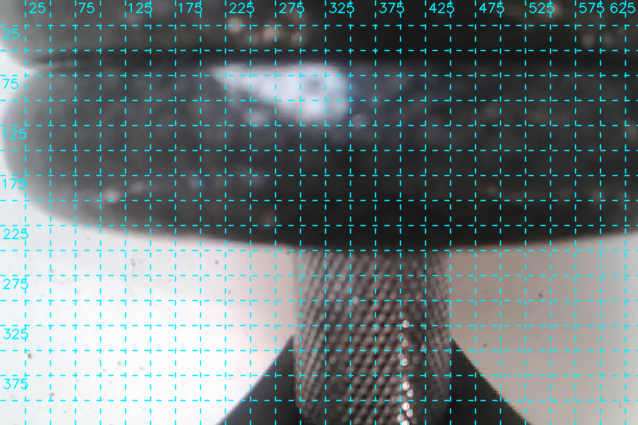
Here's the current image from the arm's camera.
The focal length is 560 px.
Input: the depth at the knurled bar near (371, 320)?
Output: Depth: 7.7 centimeters.
